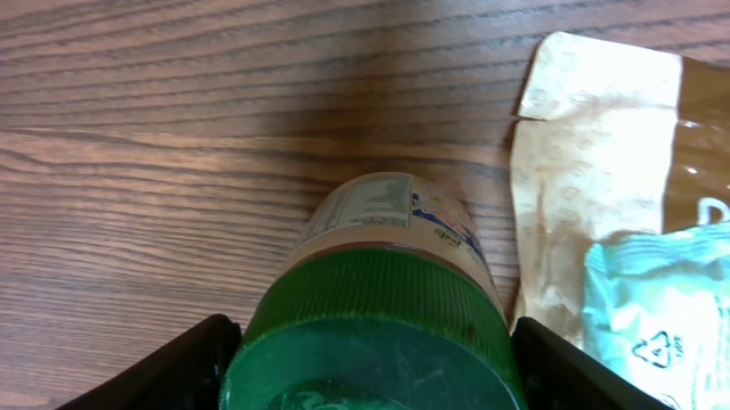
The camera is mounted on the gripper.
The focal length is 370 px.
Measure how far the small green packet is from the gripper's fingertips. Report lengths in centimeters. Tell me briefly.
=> Around 7.7 centimetres to the small green packet.
